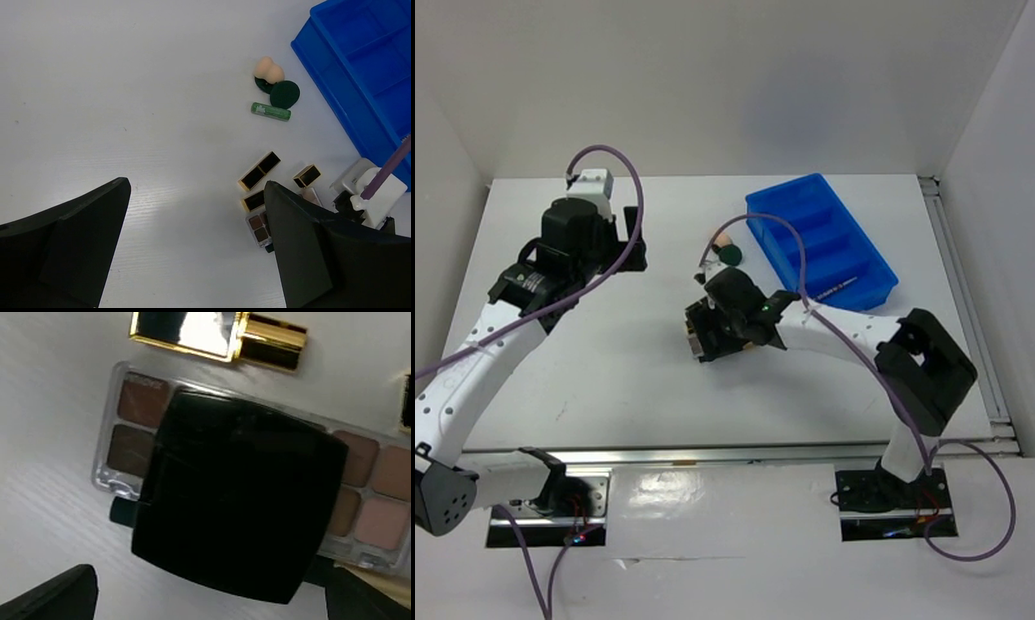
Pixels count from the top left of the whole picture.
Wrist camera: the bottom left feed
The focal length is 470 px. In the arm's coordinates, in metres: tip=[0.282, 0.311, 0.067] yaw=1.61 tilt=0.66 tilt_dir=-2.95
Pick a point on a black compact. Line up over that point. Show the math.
Black compact: pixel (235, 490)
Going straight down, the gripper lands at: (218, 556)
Error right in the picture ≈ 0.006 m
Error up in the picture ≈ 0.024 m
Picture right, in the arm's axes = (cos(yaw), sin(yaw)) = (cos(1.61), sin(1.61)) = (-0.039, 0.999)
Picture up, in the arm's axes = (-sin(yaw), cos(yaw)) = (-0.999, -0.039)
Move = error right × picture right + error up × picture up = 0.006 × (-0.039, 0.999) + 0.024 × (-0.999, -0.039) = (-0.024, 0.005) m
Target = tip + move = (0.282, 0.311) + (-0.024, 0.005) = (0.258, 0.316) m
Length of the move = √((-0.024)² + 0.005²) = 0.025 m
Lined up before the move (within 0.02 m)? 0.025 ≥ 0.02, so no
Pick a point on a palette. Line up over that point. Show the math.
Palette: pixel (386, 494)
Going straight down, the gripper lands at: (218, 556)
Error right in the picture ≈ 0.063 m
Error up in the picture ≈ 0.020 m
Picture right, in the arm's axes = (cos(yaw), sin(yaw)) = (cos(1.61), sin(1.61)) = (-0.039, 0.999)
Picture up, in the arm's axes = (-sin(yaw), cos(yaw)) = (-0.999, -0.039)
Move = error right × picture right + error up × picture up = 0.063 × (-0.039, 0.999) + 0.020 × (-0.999, -0.039) = (-0.022, 0.062) m
Target = tip + move = (0.282, 0.311) + (-0.022, 0.062) = (0.260, 0.373) m
Length of the move = √((-0.022)² + 0.062²) = 0.066 m
Lined up before the move (within 0.02 m)? 0.066 ≥ 0.02, so no
